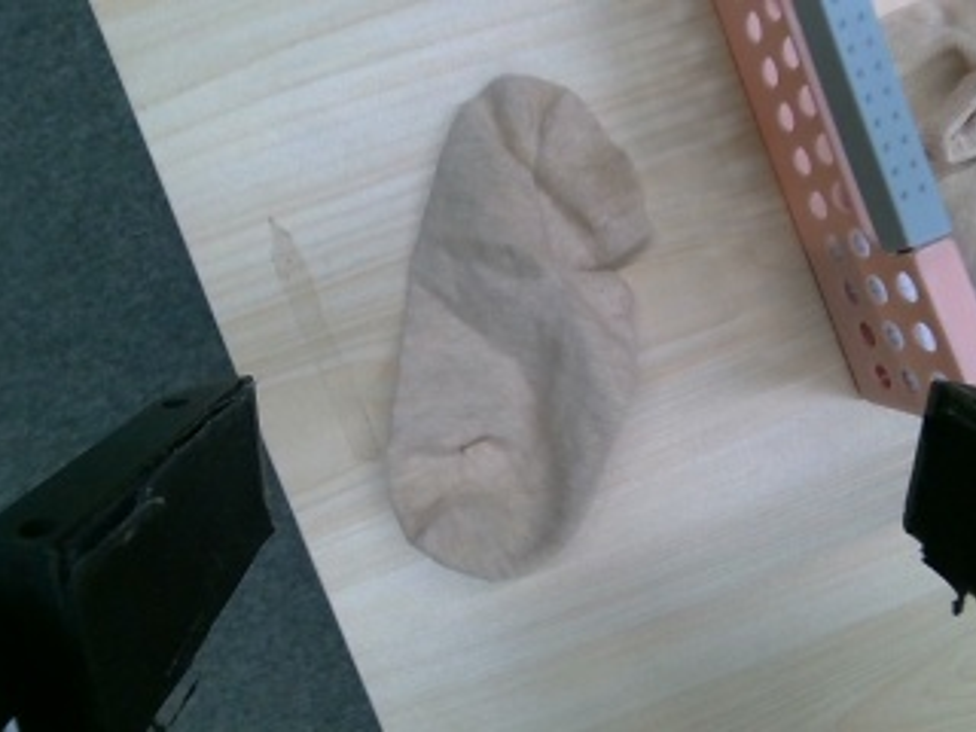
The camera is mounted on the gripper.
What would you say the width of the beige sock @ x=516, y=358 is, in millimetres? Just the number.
81
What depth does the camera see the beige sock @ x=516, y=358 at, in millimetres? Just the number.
236
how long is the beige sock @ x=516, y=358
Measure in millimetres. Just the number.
175
